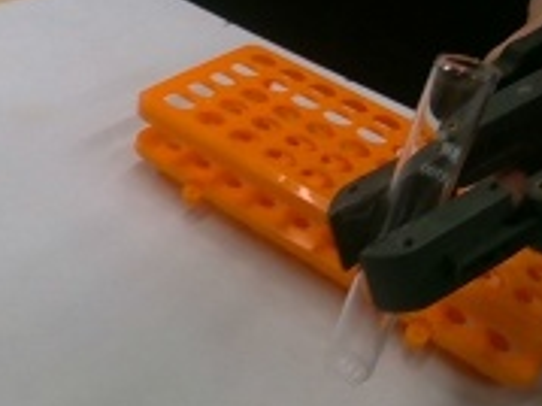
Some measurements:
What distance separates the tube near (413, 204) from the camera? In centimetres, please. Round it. 18 cm
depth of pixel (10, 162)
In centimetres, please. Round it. 36 cm
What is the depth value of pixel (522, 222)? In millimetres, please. 172 mm
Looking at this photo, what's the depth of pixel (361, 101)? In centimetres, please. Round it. 41 cm
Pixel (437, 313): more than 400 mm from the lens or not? no
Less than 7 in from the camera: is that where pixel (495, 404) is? no
